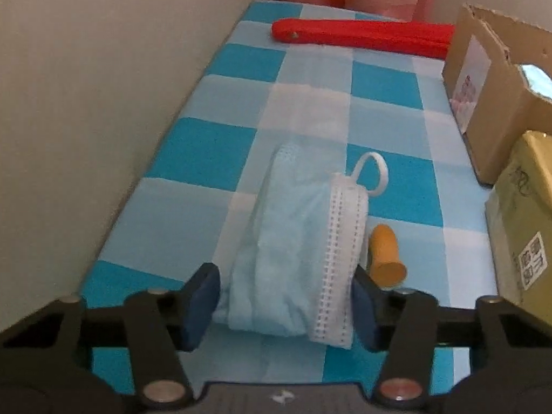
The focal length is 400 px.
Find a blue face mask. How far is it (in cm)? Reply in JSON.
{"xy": [288, 286], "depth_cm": 13.2}
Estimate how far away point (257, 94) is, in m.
0.273
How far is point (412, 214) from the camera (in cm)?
20.3
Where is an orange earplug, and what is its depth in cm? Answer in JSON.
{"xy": [387, 271], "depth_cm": 15.4}
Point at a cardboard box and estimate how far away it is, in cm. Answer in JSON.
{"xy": [492, 101], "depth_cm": 21.1}
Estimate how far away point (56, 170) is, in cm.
13.3
